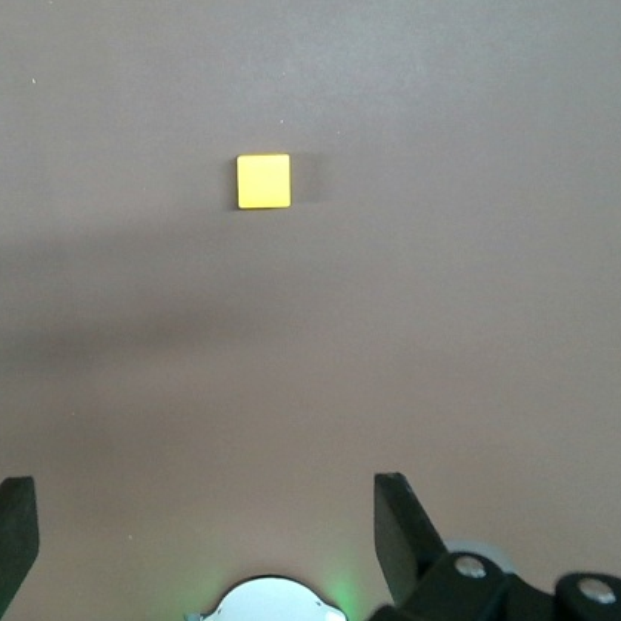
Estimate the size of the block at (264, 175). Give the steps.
Real span ≈ 5.0 cm
Endpoints: (264, 154), (264, 208)
Apparent span = 208 − 154 = 54 px
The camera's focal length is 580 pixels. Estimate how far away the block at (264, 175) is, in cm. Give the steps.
Distance = focal length × real span ÷ apparent span = 580 × 5.0 ÷ 54 = 53.7 cm
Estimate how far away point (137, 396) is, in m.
0.662
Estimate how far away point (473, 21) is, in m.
0.550
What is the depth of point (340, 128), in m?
0.579
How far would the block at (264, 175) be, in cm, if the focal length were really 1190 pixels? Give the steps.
Distance = focal length × real span ÷ apparent span = 1190 × 5.0 ÷ 54 = 110.2 cm
